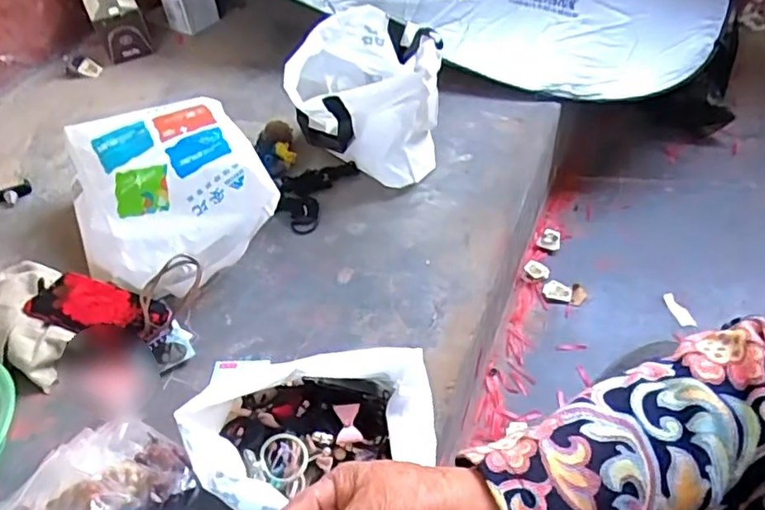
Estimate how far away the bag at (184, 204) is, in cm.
95.0
